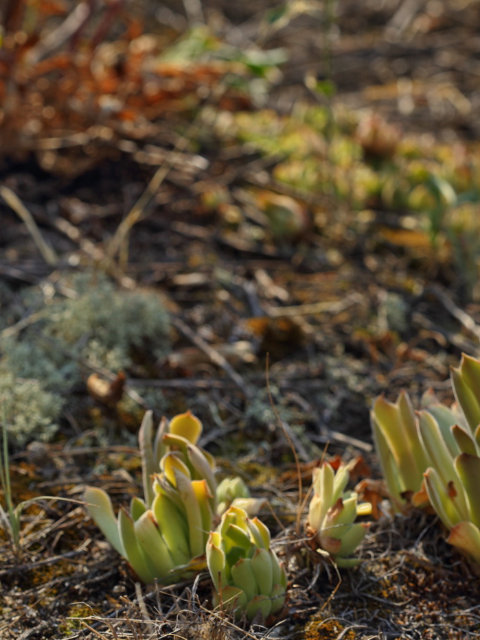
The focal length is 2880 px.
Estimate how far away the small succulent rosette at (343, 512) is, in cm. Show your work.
Edge pixels: (355, 458), (343, 567)
Actual size ≈ 3.4 cm
Apparent size = √((355 - 343)² + (567 - 458)²) = 110 px
Depth = focal length · actual size / apparent size = 2880 · 3.4 / 110 = 89.0 cm
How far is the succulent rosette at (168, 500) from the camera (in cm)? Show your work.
Edge pixels: (84, 491), (263, 501)
Actual size ≈ 5.5 cm
Apparent size = √((263 - 84)² + (501 - 491)²) = 179 px
Depth = focal length · actual size / apparent size = 2880 · 5.5 / 179 = 88.5 cm
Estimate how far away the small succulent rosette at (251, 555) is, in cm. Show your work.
Edge pixels: (231, 505), (254, 618)
Actual size ≈ 3.5 cm
Apparent size = √((254 - 231)² + (618 - 505)²) = 115 px
Depth = focal length · actual size / apparent size = 2880 · 3.5 / 115 = 87.7 cm
